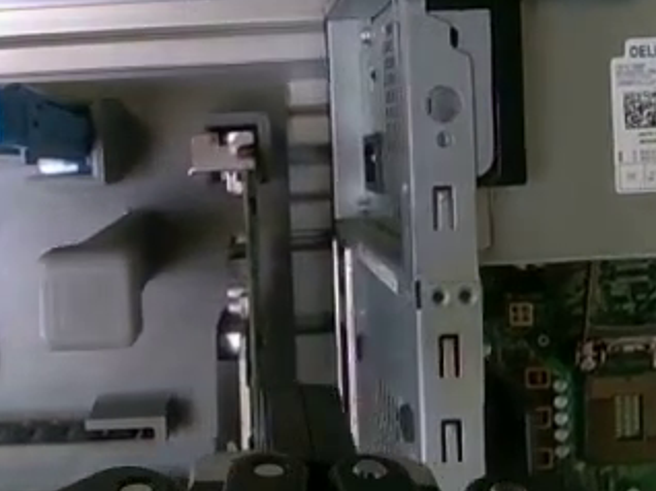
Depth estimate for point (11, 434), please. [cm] roughly 36.3 cm
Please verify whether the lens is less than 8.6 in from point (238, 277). no
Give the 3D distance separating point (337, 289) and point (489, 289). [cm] roughly 6.9 cm
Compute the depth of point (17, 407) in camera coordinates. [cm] roughly 36.9 cm
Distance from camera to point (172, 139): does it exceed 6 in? yes
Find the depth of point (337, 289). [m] roughly 0.377 m
